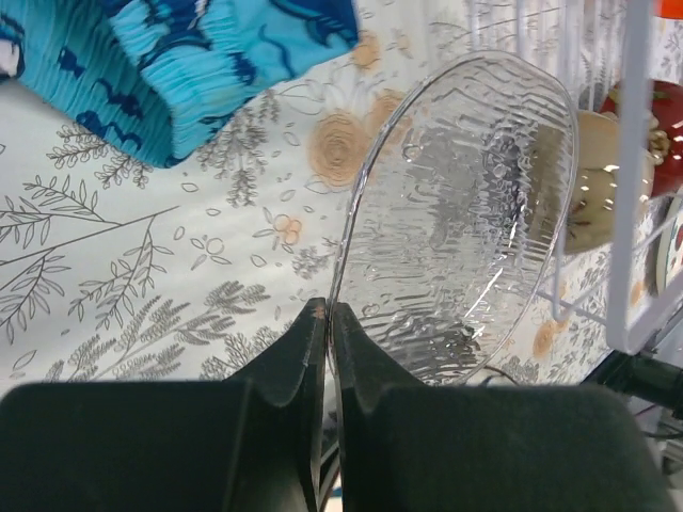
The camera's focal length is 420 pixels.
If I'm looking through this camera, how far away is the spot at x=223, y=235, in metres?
0.197 m.
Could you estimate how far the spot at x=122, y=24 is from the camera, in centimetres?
11.8 cm.
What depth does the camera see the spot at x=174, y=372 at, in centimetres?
19.5 cm.
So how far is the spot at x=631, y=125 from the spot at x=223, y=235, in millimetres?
189 mm.
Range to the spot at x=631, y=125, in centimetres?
18.2 cm.
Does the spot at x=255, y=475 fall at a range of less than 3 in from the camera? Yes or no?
Yes.
